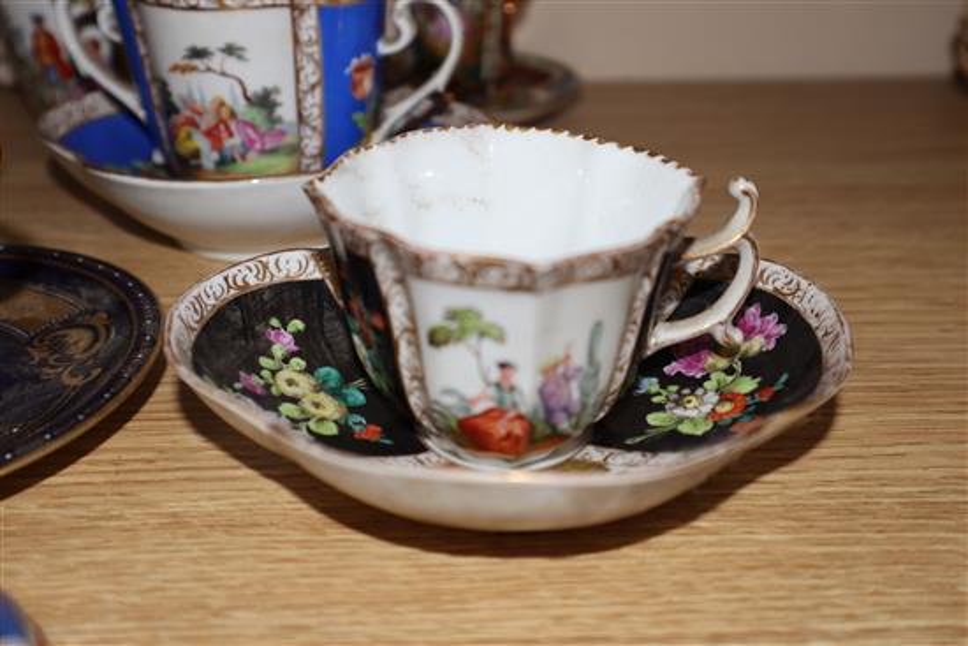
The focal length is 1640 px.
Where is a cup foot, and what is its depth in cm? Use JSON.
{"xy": [506, 460], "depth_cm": 31.7}
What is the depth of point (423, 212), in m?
0.35
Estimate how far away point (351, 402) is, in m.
0.34
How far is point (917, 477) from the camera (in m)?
0.34
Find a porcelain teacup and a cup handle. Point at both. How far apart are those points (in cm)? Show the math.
Porcelain teacup: at (514, 277), depth ≈ 29.0 cm
Cup handle: at (738, 280), depth ≈ 33.5 cm
Gap in the image plane ≈ 4.6 cm
Depth gap = 33.5 - 29.0 = 4.5 cm
Total distance = √(gap in the image plane² + depth gap²) = √(4.6² + 4.5²) = 6.4 cm
